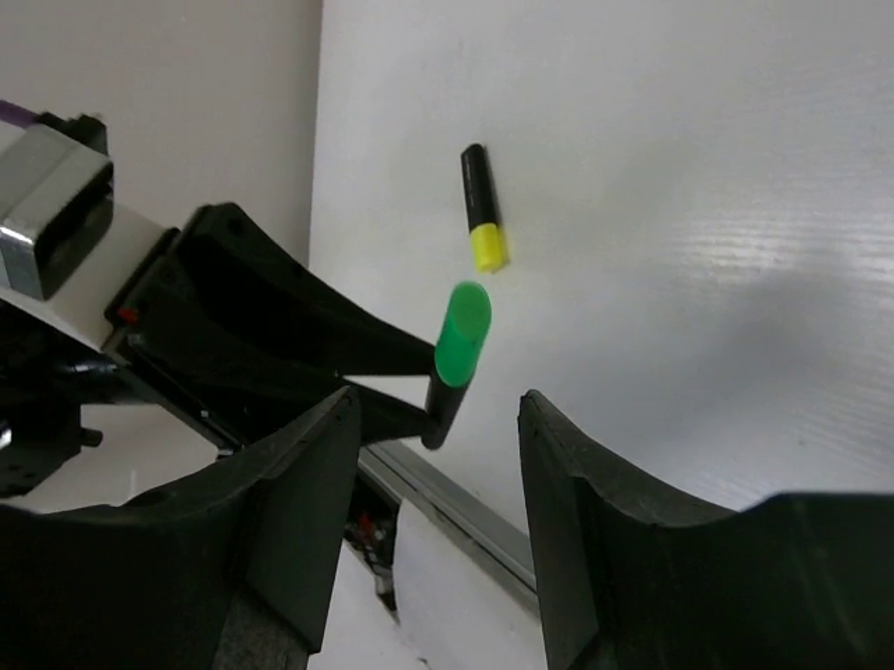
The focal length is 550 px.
<question>Fingertips to the yellow-capped highlighter at <485, 233>, what's the distance, in meters?</question>
<answer>I estimate 0.294 meters.</answer>
